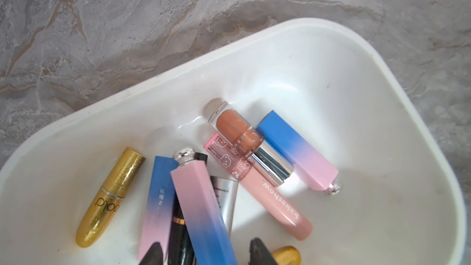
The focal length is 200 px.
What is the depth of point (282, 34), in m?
0.13
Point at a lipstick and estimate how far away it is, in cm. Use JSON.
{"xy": [235, 164], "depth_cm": 15.8}
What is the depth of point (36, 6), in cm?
19.6
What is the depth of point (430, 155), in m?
0.12
